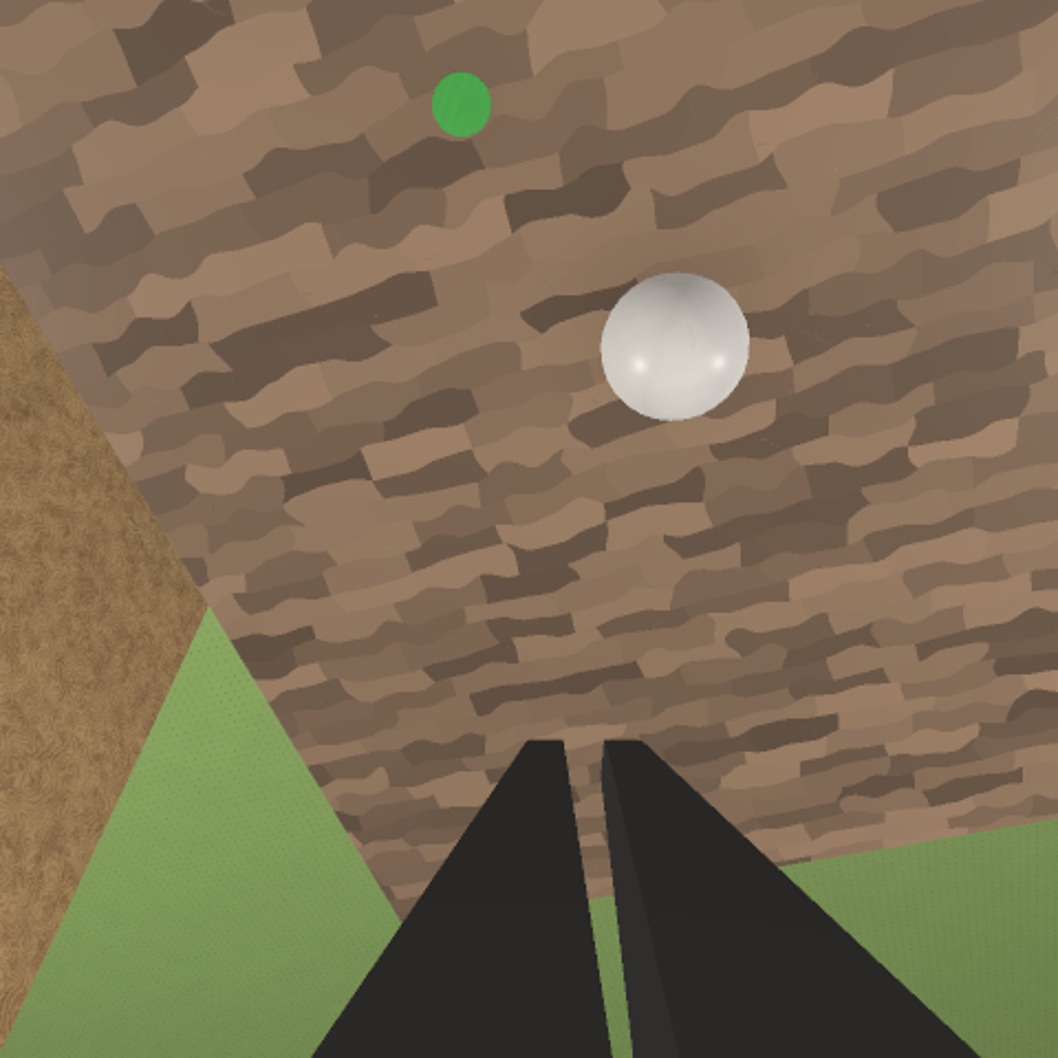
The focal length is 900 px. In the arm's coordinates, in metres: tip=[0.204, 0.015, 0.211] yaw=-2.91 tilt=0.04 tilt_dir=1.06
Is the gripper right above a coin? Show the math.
Coin: at (461, 104)
Spot straight below the gripper: (529, 168)
Gap right in the picture ~ -0.026 m
Gap up in the picture ~ 0.021 m
Picture right, in the arm's axes = (cos(yaw), sin(yaw)) = (cos(-2.91), sin(-2.91)) = (-0.973, -0.230)
Picture up, in the arm's axes = (-sin(yaw), cos(yaw)) = (0.230, -0.973)
Move = gap right * picture right + gap up * picture up = -0.026 * (-0.973, -0.230) + 0.021 * (0.230, -0.973) = (0.030, -0.014) m
New position = tip + move = (0.204, 0.015) + (0.030, -0.014) = (0.234, 0.001) m
Length of the move = sqrt(0.030**2 + (-0.014)**2) = 0.033 m
Lined up (within 0.02 m)? 0.033 >= 0.02, so no
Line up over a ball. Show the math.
Ball: at (675, 347)
Spot straight below the gripper: (529, 168)
Gap right in the picture ~ 0.053 m
Gap up in the picture ~ -0.050 m
Picture right, in the arm's axes = (cos(yaw), sin(yaw)) = (cos(-2.91), sin(-2.91)) = (-0.973, -0.230)
Picture up, in the arm's axes = (-sin(yaw), cos(yaw)) = (0.230, -0.973)
Move = gap right * picture right + gap up * picture up = 0.053 * (-0.973, -0.230) + (-0.050) * (0.230, -0.973) = (-0.063, 0.036) m
New position = tip + move = (0.204, 0.015) + (-0.063, 0.036) = (0.141, 0.051) m
Length of the move = sqrt((-0.063)**2 + 0.036**2) = 0.073 m
Lined up before the move (within 0.02 m)? 0.073 >= 0.02, so no
